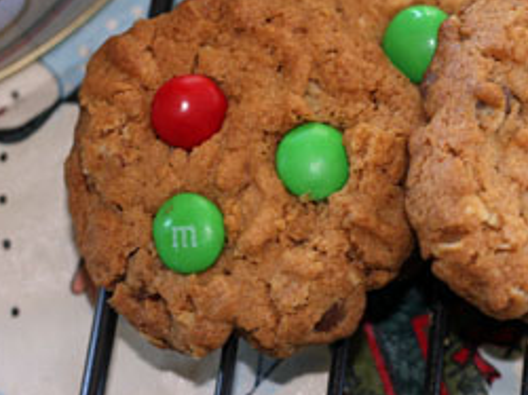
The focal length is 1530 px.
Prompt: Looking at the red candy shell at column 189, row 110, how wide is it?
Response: Roughly 0.014 m

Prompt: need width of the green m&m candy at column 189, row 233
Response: Roughly 0.014 m

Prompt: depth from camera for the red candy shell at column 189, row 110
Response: Roughly 0.274 m

